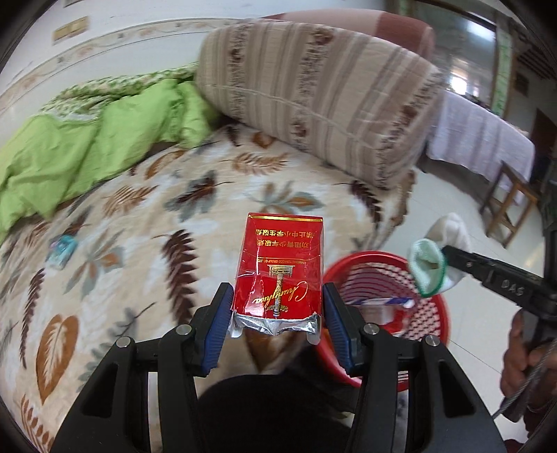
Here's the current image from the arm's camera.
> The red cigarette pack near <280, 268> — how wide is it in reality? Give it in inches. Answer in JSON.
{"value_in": 1.9}
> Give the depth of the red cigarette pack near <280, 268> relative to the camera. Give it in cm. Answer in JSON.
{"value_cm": 12.2}
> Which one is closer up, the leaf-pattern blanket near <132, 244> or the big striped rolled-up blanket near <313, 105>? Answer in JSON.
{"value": "leaf-pattern blanket"}
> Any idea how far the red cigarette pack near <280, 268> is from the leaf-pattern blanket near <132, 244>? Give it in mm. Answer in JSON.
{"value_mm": 331}
